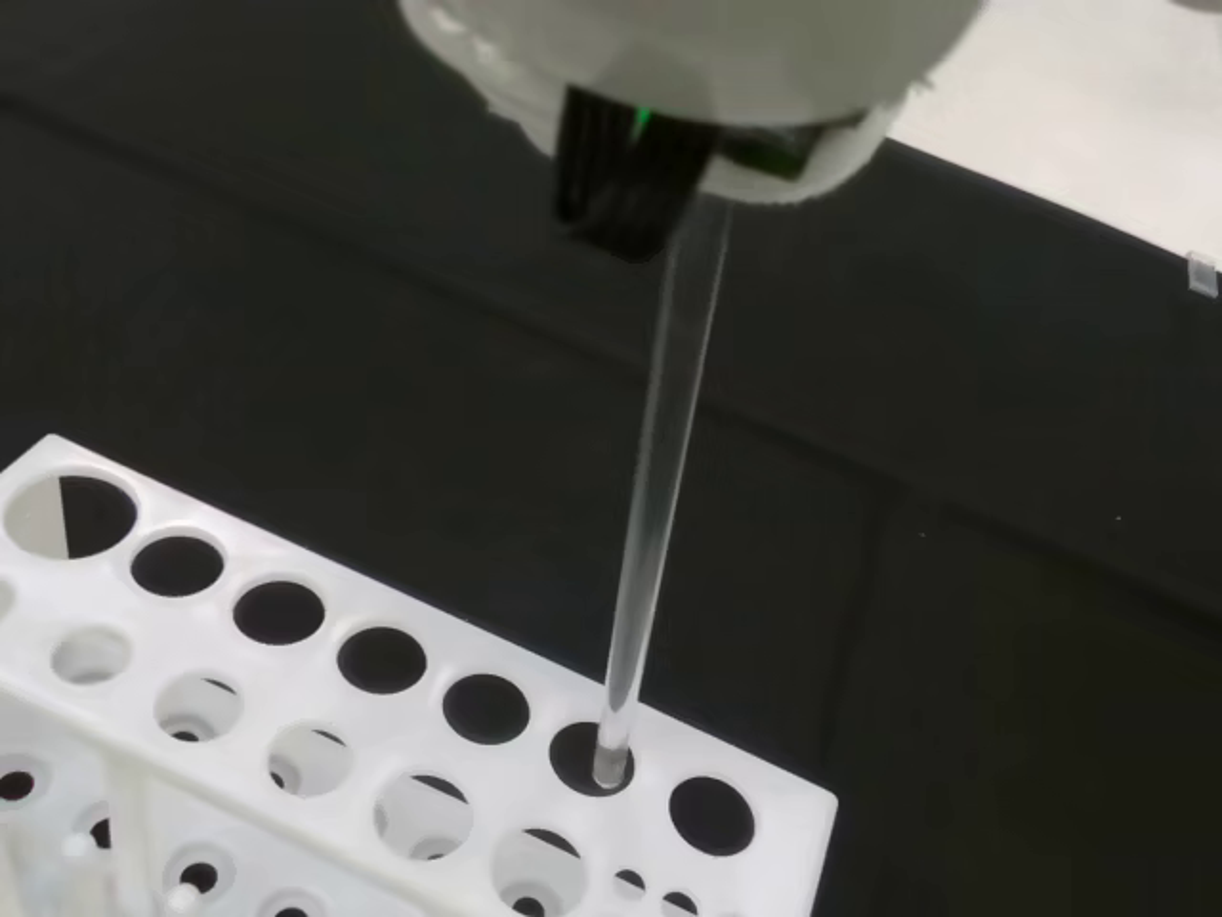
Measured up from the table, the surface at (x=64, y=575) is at 91 millimetres.
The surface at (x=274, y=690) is 92 millimetres above the table.
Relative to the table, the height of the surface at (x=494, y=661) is 93 millimetres.
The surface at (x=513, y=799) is 93 millimetres above the table.
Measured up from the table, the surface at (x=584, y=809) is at 93 millimetres.
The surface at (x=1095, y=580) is 0 millimetres above the table.
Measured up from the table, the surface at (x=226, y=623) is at 92 millimetres.
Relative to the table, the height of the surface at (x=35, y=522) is 74 millimetres.
